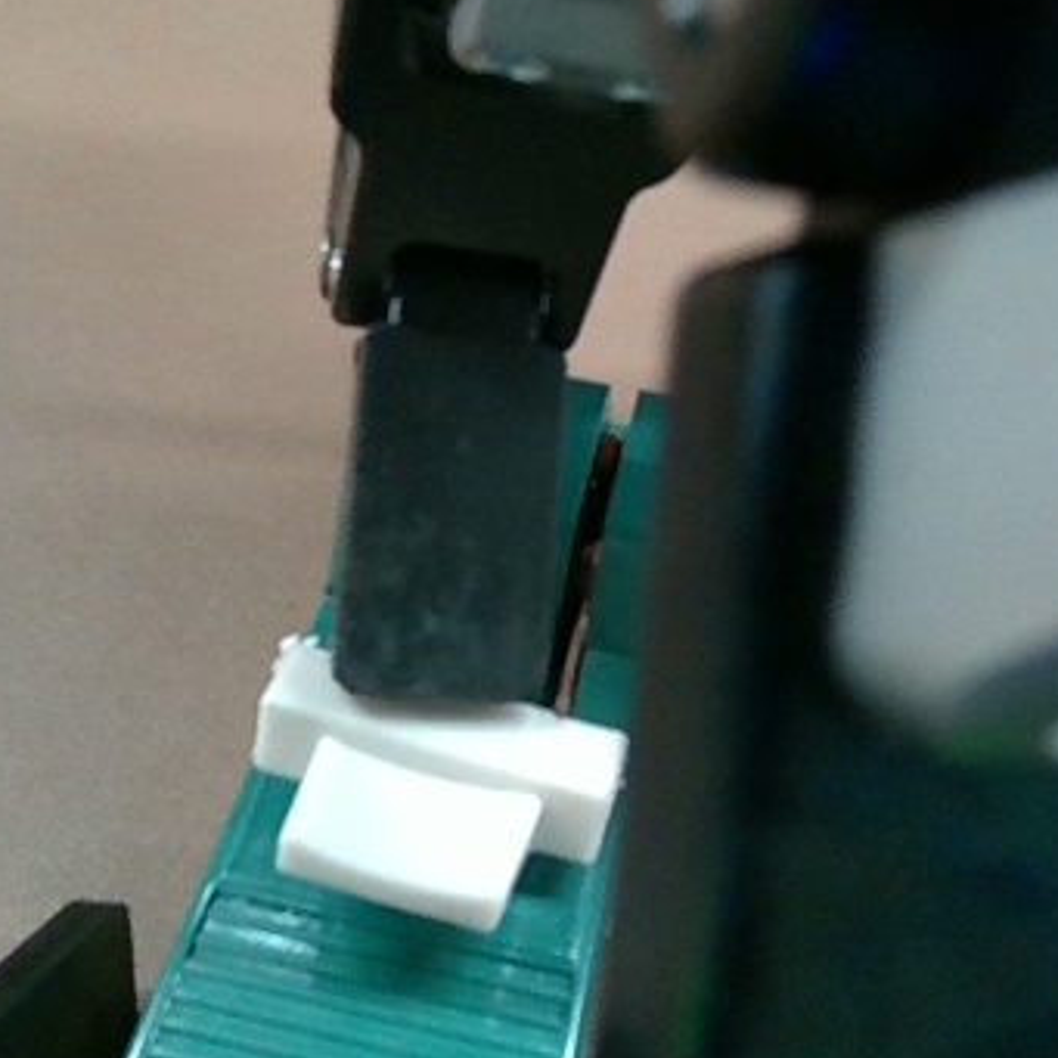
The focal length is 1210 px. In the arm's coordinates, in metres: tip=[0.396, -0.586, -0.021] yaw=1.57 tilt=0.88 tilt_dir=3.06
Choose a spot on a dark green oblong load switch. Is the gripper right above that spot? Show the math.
Dark green oblong load switch: at (355, 1025)
Where the gripper would land: (489, 964)
Offset right in the image ≈ -0.013 m
Offset up in the image ≈ -0.025 m
Image right, in the arm's axes = (cos(yaw), sin(yaw)) = (cos(1.57), sin(1.57)) = (0.001, 1.000)
Image up, in the arm's axes = (-sin(yaw), cos(yaw)) = (-1.000, 0.001)
Move = offset right × image right + offset up × image up = -0.013 × (0.001, 1.000) + (-0.025) × (-1.000, 0.001) = (0.025, -0.013) m
Goal = tip + move = (0.396, -0.586) + (0.025, -0.013) = (0.421, -0.599) m
Distance to move = √(0.025² + (-0.013)²) = 0.028 m
Lined up (within 0.02 m)? 0.028 ≥ 0.02, so no
